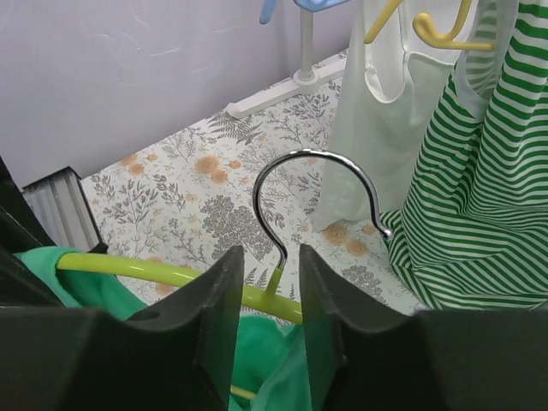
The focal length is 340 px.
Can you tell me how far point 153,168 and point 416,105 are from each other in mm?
496

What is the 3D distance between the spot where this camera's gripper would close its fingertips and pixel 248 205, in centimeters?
44.6

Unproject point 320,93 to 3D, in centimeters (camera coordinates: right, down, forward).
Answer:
(10.0, -25.0, 72.6)

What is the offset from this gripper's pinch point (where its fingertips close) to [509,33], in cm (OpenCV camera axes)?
(13.9, -12.2, 4.5)

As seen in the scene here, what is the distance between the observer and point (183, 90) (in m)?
0.69

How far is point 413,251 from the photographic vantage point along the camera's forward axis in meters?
0.42

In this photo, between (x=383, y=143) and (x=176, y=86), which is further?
(x=176, y=86)

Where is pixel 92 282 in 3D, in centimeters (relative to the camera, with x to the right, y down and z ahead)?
(-11.3, 4.5, 20.7)

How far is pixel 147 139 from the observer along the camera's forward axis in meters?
0.72

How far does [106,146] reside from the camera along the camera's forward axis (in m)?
0.68

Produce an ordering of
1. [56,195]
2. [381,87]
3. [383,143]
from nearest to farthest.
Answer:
[381,87]
[383,143]
[56,195]

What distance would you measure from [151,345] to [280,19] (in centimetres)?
76.9

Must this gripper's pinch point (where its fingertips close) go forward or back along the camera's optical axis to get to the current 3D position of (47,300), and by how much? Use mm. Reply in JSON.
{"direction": "forward", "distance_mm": 45}

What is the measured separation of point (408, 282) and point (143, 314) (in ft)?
1.56

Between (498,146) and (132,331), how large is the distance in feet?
0.94

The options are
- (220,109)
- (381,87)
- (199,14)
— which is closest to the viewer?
(381,87)

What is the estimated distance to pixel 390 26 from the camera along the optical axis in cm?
29.0

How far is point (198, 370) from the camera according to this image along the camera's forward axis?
0.06m

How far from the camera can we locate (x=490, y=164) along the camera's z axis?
270 mm

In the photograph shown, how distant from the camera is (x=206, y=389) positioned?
70 mm

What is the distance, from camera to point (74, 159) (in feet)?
2.17

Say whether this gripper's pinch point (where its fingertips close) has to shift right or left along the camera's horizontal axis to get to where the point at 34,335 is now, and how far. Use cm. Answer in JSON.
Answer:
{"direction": "left", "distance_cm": 2.2}

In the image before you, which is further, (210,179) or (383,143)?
(210,179)

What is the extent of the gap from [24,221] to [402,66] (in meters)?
0.32

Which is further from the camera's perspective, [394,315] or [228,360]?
[228,360]

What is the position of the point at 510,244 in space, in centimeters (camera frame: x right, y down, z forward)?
(27.7, 4.1, 39.0)

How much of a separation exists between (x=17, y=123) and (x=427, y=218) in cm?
64.8
